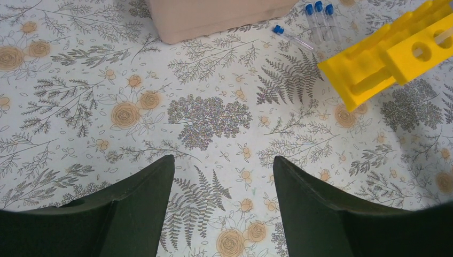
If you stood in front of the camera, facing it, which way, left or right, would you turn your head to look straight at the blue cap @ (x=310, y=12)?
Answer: Left
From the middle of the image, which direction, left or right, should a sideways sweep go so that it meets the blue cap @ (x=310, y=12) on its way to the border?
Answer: Right
